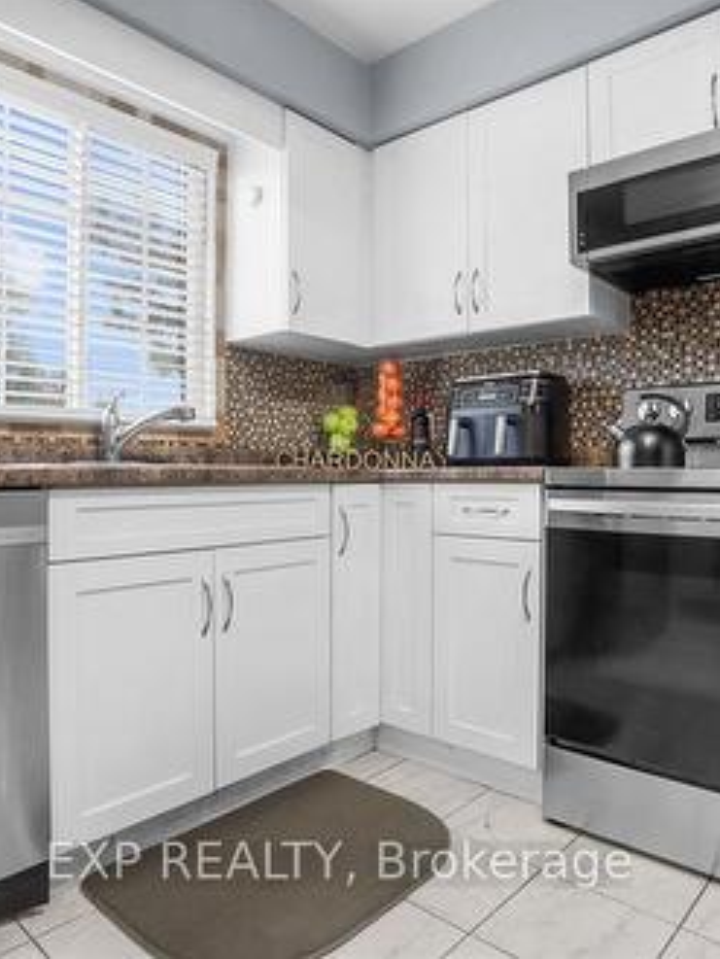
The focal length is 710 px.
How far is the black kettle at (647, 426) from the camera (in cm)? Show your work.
Opposite edges: (651, 392), (651, 468)
Physical size ≈ 21.3 cm
Size in the image = 468 - 392 = 76 px
Distance from the camera = focal length * physical size / size in the image = 710 * 21.3 / 76 = 199.0 cm
